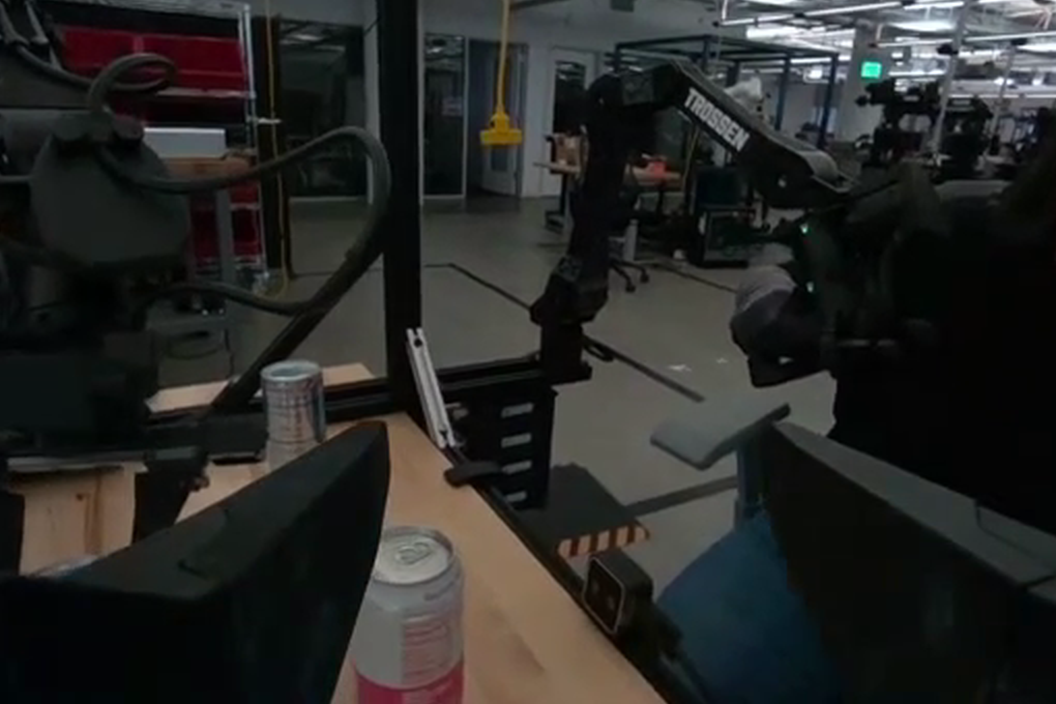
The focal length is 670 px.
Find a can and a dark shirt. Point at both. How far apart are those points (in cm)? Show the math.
Can: pixel (295, 377), depth ≈ 59.2 cm
Dark shirt: pixel (1034, 419), depth ≈ 56.7 cm
Gap in the image plane ≈ 63.9 cm
Depth gap = 59.2 - 56.7 = 2.5 cm
Straight-line distance = sqrt(gap in the image plane^2 + depth gap^2) = sqrt(63.9^2 + 2.5^2) = 63.9 cm
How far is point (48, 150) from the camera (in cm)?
28.6
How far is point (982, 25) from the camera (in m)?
4.841
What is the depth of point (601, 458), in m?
2.549
